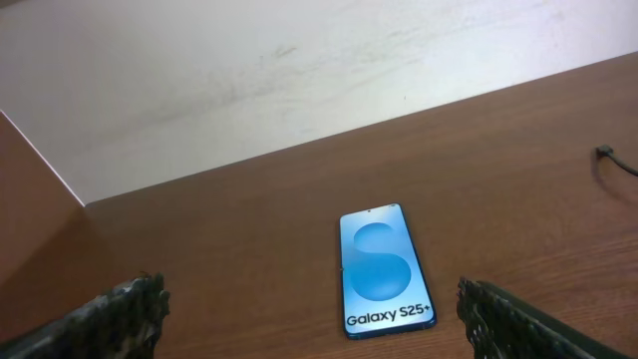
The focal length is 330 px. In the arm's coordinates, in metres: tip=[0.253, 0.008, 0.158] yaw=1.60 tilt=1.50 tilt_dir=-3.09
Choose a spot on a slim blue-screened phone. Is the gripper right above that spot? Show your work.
Slim blue-screened phone: pixel (389, 305)
Spot straight below the gripper: below the picture
Error right in the picture ≈ 0.011 m
Error up in the picture ≈ 0.117 m
Picture right, in the arm's axes = (cos(yaw), sin(yaw)) = (cos(1.60), sin(1.60)) = (-0.029, 1.000)
Picture up, in the arm's axes = (-sin(yaw), cos(yaw)) = (-1.000, -0.029)
Move = error right * picture right + error up * picture up = 0.011 * (-0.029, 1.000) + 0.117 * (-1.000, -0.029) = (-0.117, 0.008) m
New position = tip + move = (0.253, 0.008) + (-0.117, 0.008) = (0.136, 0.016) m
Distance to move = sqrt((-0.117)^2 + 0.008^2) = 0.117 m
Lined up (within 0.02 m)? 0.117 >= 0.02, so no
